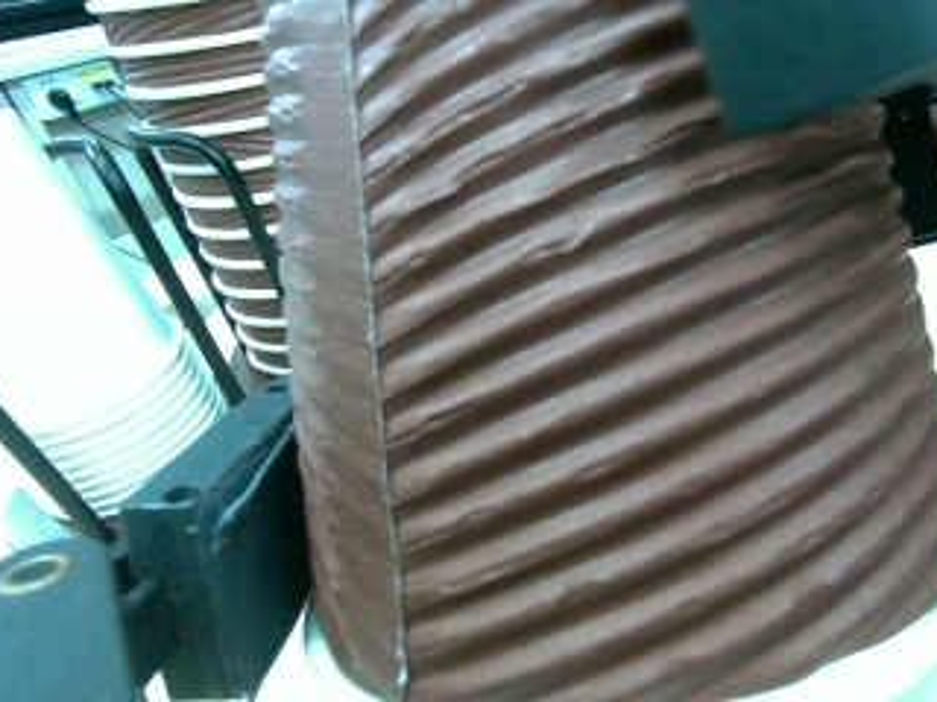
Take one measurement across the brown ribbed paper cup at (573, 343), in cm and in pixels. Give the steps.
Physical size ≈ 6.3 cm
Opposite edges: (294, 364), (922, 319)
Apparent size = √((922 − 294)² + (364 − 319)²) = 630 px
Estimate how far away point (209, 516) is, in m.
0.06
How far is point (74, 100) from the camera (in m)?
1.27
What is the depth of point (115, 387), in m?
0.22
